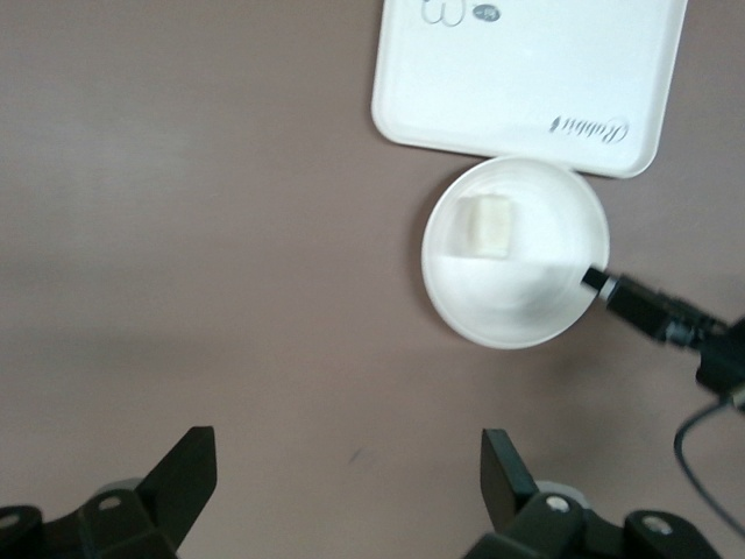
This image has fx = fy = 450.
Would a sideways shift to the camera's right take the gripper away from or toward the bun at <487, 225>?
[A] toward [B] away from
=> A
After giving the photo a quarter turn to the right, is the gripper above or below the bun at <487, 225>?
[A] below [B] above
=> B
